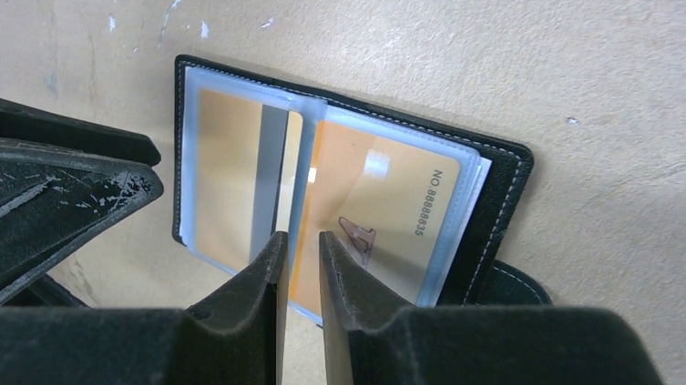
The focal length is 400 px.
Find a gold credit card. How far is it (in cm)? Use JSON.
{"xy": [381, 182], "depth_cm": 14.4}
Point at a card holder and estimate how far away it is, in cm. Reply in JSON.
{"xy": [287, 146], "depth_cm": 16.0}
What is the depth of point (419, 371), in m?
0.032
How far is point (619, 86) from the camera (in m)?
0.109
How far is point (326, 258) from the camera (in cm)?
11.6
